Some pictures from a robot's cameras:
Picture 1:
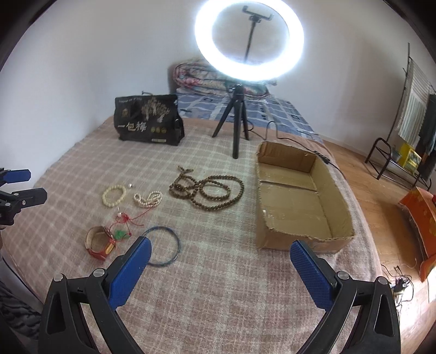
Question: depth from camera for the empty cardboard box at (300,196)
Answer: 13.5 in

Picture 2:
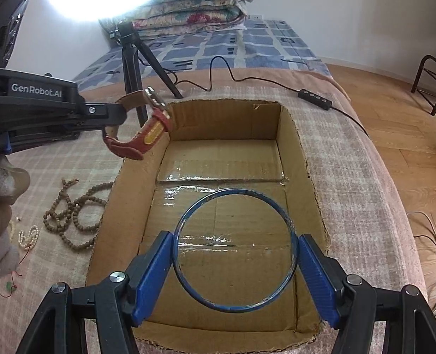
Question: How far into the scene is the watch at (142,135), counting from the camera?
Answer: 5.7 in

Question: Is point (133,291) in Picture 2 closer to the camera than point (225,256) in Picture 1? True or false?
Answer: true

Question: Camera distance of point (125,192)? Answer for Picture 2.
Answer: 7.9 in

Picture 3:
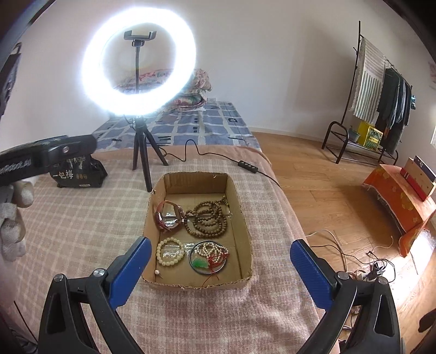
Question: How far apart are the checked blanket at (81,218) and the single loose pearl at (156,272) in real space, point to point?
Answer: 10.6 in

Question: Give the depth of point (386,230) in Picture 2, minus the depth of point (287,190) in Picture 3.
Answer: -32.1 in

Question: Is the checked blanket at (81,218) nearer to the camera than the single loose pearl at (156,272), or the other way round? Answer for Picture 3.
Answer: the single loose pearl

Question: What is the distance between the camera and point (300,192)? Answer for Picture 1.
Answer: 13.8 in

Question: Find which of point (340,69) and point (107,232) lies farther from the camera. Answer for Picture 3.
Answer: point (340,69)

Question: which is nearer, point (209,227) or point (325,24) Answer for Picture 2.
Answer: point (209,227)

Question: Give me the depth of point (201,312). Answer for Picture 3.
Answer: 8.5 in

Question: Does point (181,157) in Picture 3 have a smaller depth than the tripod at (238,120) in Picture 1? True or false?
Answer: false

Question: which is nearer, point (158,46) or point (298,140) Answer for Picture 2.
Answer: point (298,140)

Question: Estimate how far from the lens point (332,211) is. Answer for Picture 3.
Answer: 34.8 in

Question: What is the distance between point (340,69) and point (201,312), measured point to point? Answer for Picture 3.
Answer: 91.3 in

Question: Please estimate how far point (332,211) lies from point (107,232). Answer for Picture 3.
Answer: 44.5 in

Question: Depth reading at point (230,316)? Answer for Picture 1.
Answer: 6.7 in

